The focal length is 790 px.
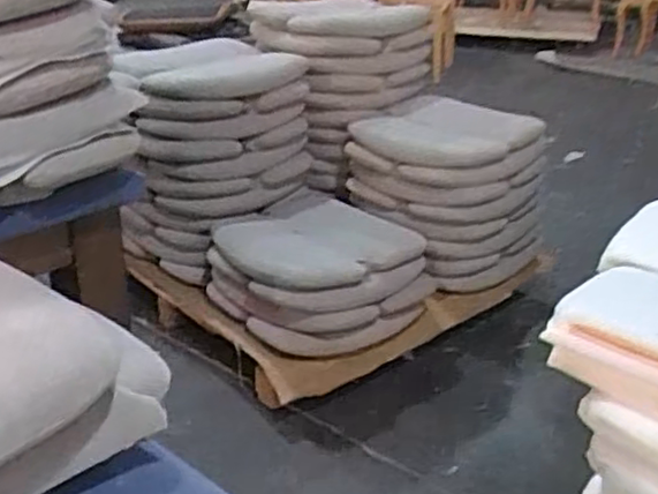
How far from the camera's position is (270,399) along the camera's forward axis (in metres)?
1.85

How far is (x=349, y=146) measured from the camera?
7.165 feet

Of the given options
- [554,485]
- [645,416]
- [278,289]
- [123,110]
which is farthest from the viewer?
[278,289]

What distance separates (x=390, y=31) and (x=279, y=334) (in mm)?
939

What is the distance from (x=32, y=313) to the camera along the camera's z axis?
569 mm

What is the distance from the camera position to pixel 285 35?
2.19 metres

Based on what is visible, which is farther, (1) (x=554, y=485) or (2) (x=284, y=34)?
(2) (x=284, y=34)

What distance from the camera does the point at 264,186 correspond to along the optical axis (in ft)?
7.05

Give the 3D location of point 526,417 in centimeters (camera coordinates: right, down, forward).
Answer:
(43.3, 37.4, 173.7)

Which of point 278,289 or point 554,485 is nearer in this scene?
point 554,485

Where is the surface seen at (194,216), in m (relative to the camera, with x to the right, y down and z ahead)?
(-0.363, -0.082, 2.113)

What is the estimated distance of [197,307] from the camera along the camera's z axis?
2072 millimetres

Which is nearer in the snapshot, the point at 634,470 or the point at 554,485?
the point at 634,470

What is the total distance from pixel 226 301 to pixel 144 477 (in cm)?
138.8

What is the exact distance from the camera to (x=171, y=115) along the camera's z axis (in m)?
1.99

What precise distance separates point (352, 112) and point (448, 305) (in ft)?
2.02

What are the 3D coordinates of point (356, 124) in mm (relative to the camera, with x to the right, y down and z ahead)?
(78, -344, 2210)

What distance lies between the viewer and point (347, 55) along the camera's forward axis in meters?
2.20

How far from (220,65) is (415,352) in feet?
3.12

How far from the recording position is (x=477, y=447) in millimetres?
1669

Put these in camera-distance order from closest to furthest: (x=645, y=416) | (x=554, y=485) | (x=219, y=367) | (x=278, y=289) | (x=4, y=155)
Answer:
(x=645, y=416) → (x=4, y=155) → (x=554, y=485) → (x=278, y=289) → (x=219, y=367)

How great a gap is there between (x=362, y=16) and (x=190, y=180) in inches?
26.18

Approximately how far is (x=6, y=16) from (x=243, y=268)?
108.5cm
